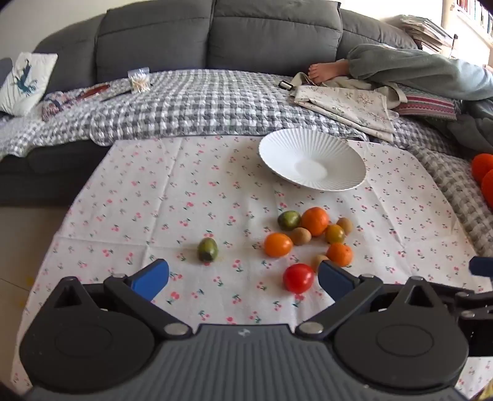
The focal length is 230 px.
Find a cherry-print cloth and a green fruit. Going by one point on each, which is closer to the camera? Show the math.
Cherry-print cloth: pixel (156, 196), depth ≈ 38.3 cm
Green fruit: pixel (208, 251), depth ≈ 28.8 cm
Comparison: 28.8 < 38.3
Closer: green fruit
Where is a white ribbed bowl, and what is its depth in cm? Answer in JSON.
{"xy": [312, 159], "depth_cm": 47.0}
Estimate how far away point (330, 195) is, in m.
0.402
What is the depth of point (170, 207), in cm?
36.7
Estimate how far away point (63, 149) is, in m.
0.516
